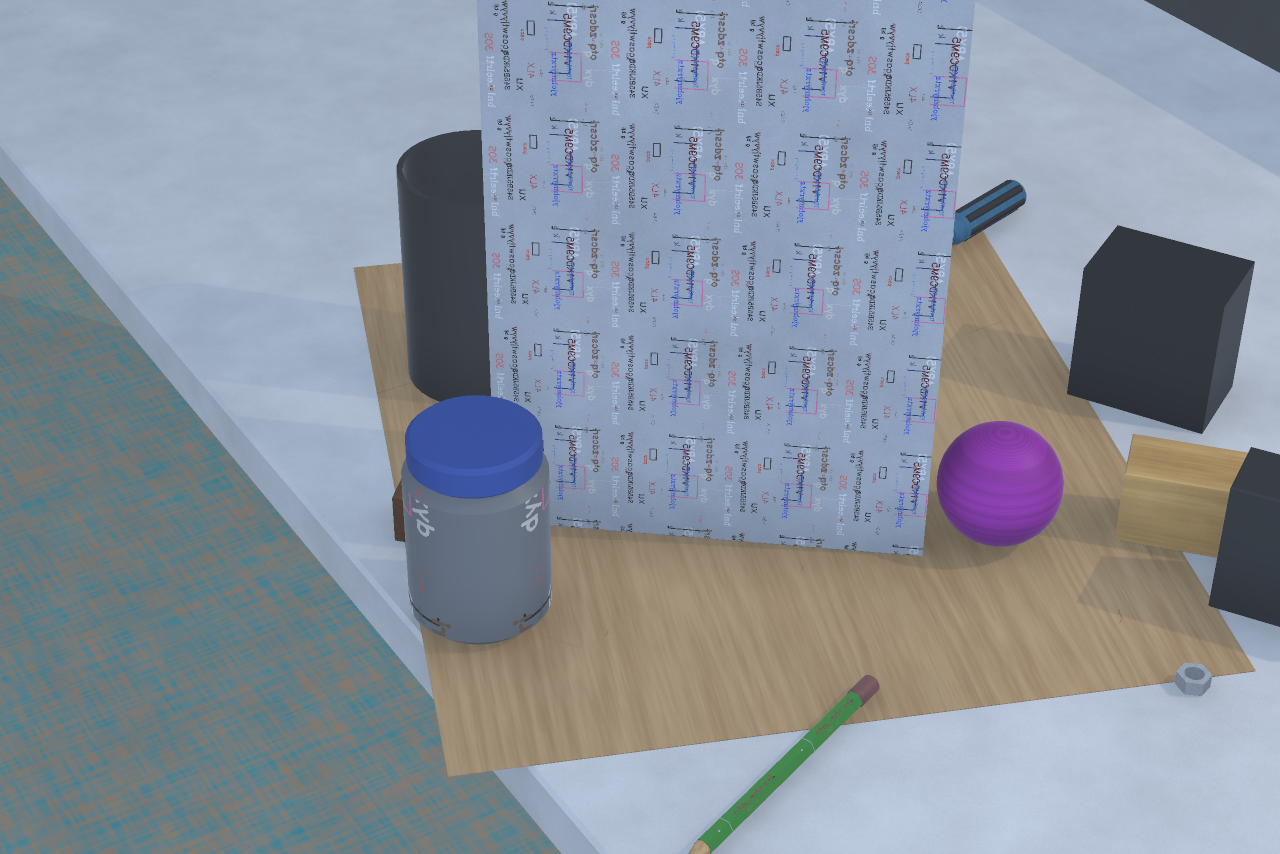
The distance separating the ball at (1000, 483) and the point at (831, 458) is roughly 7.5 centimetres.
The point at (831, 458) has a depth from the camera of 103.9 centimetres.
Comparing how far the point at (1082, 106) and the point at (611, 405) are from the camera, the farther is the point at (1082, 106).
Along the camera's viewing axis, the ball at (1000, 483) is 103.4 centimetres out.
Measured point to point, the jar at (477, 519) and the block at (1159, 328) are 36.3 centimetres apart.
The depth of the nut at (1195, 674) is 99.5 centimetres.
The actual distance between the nut at (1195, 674) and the point at (603, 638) is close to 25.2 centimetres.
The range from the camera to the block at (1159, 328) is 112.6 centimetres.
